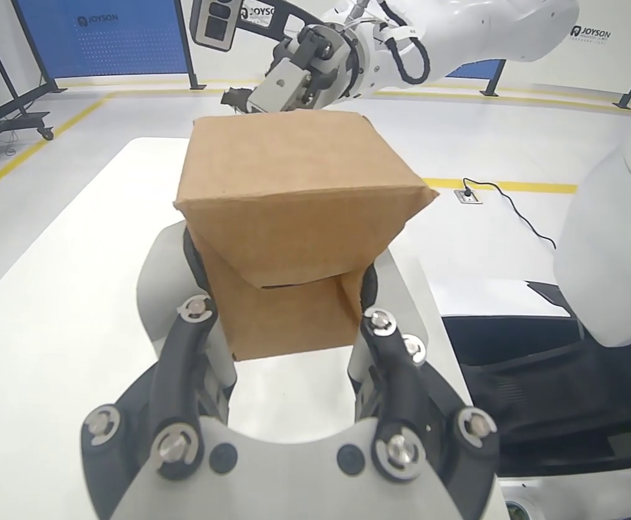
Tell me if point (335, 215) is nearer to the camera than 0.7ft. (yes/no) Yes
please estimate depth for point (452, 132)
(in feet) Digits only. 7.5
Quick check: how far is point (452, 132) from point (582, 10) (feet)? Digits only. 5.8
Depth to point (267, 142), please. (in feet) Digits only. 0.3
How far is point (388, 123) from where the picture was taken (feet)? Digits only. 7.7
